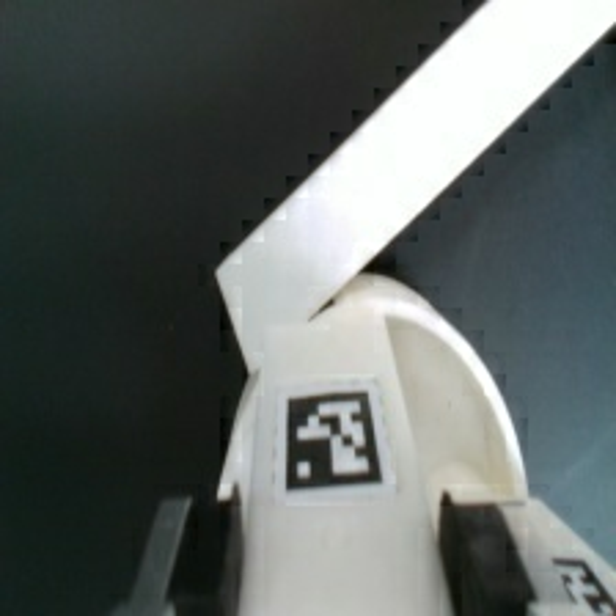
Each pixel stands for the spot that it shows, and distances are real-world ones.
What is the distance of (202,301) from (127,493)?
50mm

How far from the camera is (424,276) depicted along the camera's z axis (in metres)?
0.16

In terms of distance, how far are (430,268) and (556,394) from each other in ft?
0.19

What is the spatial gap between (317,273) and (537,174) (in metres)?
0.09

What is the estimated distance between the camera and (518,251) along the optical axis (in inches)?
6.39

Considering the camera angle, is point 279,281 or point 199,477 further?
point 199,477

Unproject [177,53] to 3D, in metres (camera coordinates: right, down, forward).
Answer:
(-0.047, -0.048, 0.150)

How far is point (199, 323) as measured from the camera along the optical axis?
0.16 meters

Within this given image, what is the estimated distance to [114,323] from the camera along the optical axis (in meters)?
0.16

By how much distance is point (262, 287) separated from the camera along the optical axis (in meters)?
0.13

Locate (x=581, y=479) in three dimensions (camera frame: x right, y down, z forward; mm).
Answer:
(106, 39, 171)

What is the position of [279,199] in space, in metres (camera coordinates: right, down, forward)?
(-0.012, -0.021, 0.156)

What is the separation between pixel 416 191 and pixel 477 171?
4.3cm

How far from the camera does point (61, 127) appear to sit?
15.0 cm

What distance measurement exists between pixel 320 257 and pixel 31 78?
10.6 centimetres

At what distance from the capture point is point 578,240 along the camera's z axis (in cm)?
16.3

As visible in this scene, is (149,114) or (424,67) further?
(149,114)

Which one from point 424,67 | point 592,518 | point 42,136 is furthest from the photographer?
point 592,518

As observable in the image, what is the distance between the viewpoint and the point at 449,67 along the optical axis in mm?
126

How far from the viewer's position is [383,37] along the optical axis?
15.3cm

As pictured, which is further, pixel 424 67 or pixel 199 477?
pixel 199 477

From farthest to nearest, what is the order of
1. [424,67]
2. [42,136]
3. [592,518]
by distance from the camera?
[592,518]
[42,136]
[424,67]

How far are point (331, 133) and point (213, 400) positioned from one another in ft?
0.23
